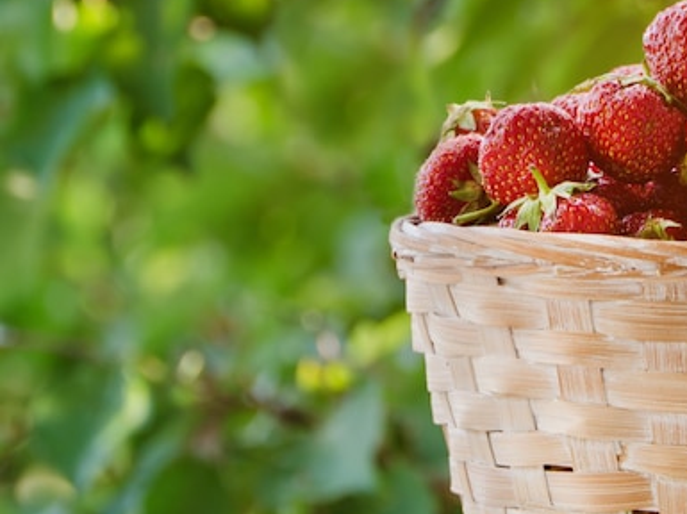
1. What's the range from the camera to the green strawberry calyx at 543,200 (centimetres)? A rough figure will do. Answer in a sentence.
Along the camera's viewing axis, the green strawberry calyx at 543,200 is 71cm out.
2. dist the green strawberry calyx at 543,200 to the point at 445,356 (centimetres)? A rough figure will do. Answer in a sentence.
Taking depth into account, the green strawberry calyx at 543,200 and the point at 445,356 are 6cm apart.
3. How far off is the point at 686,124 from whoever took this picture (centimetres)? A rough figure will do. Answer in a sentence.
Looking through the camera, the point at 686,124 is about 74cm away.
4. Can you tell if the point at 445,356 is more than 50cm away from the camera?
Yes.
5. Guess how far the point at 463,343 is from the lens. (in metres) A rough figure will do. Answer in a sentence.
From the viewpoint of this photo, the point at 463,343 is 0.73m away.
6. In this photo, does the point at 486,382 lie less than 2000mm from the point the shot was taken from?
Yes.
